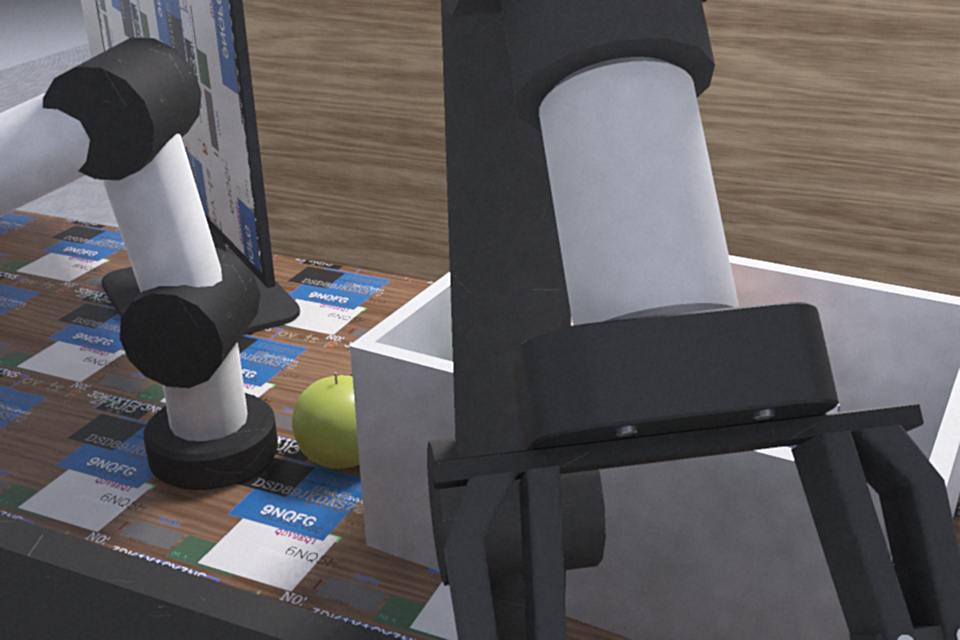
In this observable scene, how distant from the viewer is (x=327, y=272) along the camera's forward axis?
1.27 meters

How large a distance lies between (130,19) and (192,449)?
0.52 metres

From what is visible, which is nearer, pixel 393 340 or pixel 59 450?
pixel 393 340

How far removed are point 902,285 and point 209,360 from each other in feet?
2.94

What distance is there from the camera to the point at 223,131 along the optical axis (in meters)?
0.94

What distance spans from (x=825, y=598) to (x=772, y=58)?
0.83 meters

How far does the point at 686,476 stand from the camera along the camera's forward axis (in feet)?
2.14

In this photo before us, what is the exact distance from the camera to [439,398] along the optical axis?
0.72 metres

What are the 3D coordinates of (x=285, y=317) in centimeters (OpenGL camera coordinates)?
(-20.3, 0.3, -114.6)

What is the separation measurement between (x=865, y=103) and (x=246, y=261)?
0.75m

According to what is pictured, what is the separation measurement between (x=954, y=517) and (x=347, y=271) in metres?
0.70

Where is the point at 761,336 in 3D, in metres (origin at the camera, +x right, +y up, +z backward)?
(0.068, -0.004, -0.264)

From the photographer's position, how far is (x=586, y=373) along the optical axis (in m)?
0.26

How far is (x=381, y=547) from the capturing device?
815 mm

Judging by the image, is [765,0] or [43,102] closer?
[43,102]

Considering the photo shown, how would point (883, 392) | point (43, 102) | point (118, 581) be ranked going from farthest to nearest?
1. point (883, 392)
2. point (43, 102)
3. point (118, 581)

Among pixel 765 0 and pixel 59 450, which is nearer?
pixel 59 450

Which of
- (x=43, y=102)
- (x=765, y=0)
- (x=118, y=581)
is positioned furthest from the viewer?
(x=765, y=0)

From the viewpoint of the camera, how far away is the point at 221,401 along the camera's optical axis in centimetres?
88.2

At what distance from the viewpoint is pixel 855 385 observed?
2.777 feet

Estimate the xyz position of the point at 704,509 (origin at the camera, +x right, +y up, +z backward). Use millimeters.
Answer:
(134, -113, -657)

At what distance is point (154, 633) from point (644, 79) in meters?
0.36

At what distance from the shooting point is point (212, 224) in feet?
3.46
